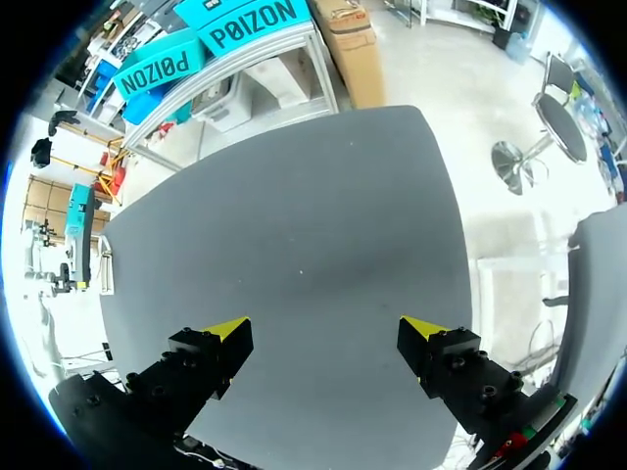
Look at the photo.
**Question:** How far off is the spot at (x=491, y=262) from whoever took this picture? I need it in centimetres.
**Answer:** I'd say 70.8cm.

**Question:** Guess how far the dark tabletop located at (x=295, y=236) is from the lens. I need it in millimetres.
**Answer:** Roughly 272mm.

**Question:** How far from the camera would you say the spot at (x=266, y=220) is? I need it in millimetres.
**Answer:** 284mm from the camera.

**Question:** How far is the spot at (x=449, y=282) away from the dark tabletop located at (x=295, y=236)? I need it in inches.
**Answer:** Around 8.2in.

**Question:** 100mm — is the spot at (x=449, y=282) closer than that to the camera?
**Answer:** Nope.

